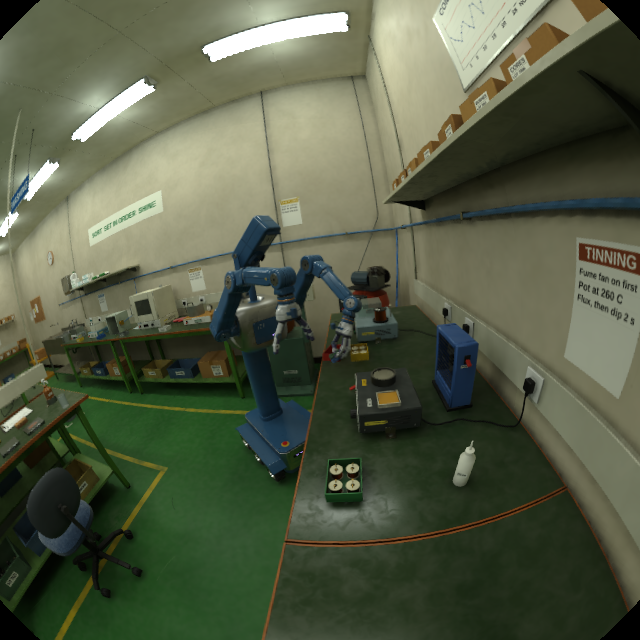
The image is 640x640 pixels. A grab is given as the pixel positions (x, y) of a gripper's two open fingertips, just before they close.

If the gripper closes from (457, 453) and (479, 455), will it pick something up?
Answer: Yes

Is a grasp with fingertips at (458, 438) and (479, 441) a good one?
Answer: No

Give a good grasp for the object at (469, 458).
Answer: [[457, 454], [478, 457]]

